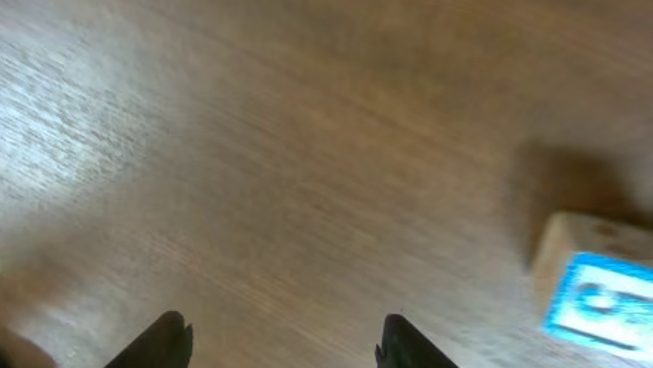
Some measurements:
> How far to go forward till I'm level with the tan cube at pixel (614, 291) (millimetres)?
36 mm
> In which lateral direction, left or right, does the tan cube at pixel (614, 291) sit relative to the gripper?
right
